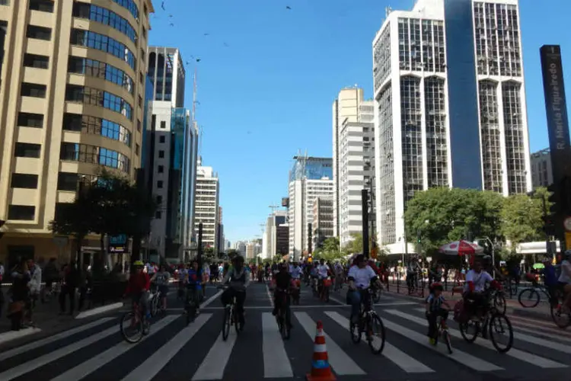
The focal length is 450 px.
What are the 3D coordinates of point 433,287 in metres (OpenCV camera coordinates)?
(2.83, 1.86, 8.63)

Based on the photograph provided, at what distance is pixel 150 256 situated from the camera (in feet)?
237

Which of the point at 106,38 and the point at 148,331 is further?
the point at 106,38

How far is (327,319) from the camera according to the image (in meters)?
13.7

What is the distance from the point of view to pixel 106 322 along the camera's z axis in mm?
13516

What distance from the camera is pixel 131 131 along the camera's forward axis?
50031 mm

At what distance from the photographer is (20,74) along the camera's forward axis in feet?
140

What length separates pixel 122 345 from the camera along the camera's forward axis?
9438 mm

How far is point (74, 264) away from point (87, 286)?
14.6ft

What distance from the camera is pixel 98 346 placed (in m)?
9.44

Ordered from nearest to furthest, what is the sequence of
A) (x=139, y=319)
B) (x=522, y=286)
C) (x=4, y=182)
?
(x=139, y=319), (x=522, y=286), (x=4, y=182)

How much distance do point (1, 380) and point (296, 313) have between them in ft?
32.8

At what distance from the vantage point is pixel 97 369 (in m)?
7.22

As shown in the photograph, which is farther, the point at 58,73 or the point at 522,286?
the point at 58,73

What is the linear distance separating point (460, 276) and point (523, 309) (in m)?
17.2

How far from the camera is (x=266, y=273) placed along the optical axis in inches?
1729

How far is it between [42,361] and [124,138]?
1695 inches

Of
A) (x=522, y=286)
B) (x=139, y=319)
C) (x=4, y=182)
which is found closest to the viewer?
(x=139, y=319)

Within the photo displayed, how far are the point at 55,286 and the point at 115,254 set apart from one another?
27290 mm

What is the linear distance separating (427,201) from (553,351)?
50.4m

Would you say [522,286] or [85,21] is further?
[85,21]

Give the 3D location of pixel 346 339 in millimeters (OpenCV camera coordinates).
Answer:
(1332, 3276, 9938)

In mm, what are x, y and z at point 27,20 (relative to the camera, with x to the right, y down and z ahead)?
(-24915, -16450, 43656)
